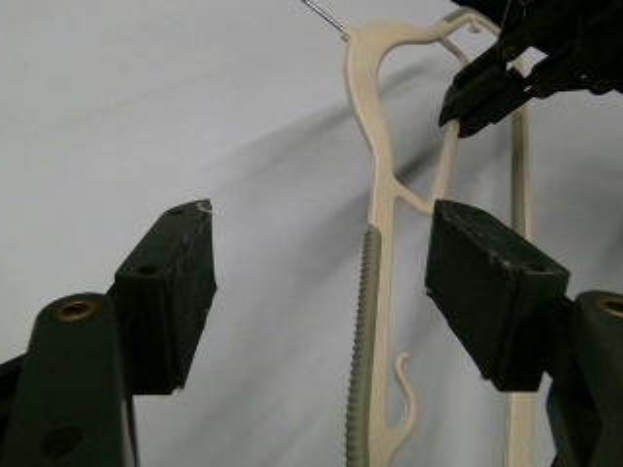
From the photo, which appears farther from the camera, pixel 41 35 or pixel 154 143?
pixel 41 35

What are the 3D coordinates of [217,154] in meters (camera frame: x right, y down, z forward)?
(-0.062, -0.051, 0.273)

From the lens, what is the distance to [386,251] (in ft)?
0.513

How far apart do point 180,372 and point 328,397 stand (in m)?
0.130

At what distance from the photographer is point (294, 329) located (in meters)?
0.212

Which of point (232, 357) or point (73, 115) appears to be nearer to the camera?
point (232, 357)

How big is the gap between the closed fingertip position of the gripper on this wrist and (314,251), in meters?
0.137

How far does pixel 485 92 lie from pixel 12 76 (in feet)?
0.972

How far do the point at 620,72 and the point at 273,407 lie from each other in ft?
0.698

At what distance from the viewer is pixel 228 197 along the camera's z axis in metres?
0.254

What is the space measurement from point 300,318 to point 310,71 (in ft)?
0.759

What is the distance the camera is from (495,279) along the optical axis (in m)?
0.081

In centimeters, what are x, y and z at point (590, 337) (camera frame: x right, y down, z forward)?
(4.3, 1.6, 6.7)

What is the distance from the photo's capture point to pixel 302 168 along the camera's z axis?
0.285 m

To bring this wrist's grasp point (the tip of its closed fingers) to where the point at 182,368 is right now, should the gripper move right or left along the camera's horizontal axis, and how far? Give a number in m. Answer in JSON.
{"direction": "left", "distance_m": 0.025}

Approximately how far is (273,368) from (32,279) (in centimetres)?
12.2

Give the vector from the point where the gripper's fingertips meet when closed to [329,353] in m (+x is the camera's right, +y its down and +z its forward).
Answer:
(0.008, 0.064, 0.101)

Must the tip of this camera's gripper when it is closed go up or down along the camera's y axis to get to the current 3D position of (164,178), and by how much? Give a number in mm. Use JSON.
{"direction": "up", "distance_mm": 29}

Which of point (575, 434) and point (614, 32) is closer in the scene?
point (575, 434)

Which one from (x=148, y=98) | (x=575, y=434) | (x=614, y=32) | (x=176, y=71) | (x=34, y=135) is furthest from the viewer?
(x=176, y=71)

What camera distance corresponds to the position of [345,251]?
0.818 feet

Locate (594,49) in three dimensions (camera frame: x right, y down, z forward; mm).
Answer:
(123, -80, 187)

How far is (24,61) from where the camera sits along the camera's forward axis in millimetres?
285

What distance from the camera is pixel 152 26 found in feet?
1.140

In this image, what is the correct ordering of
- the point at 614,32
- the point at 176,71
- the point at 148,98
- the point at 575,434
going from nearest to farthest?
the point at 575,434 < the point at 614,32 < the point at 148,98 < the point at 176,71

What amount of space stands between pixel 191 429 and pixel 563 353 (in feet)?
0.490

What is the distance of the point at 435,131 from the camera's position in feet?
1.144
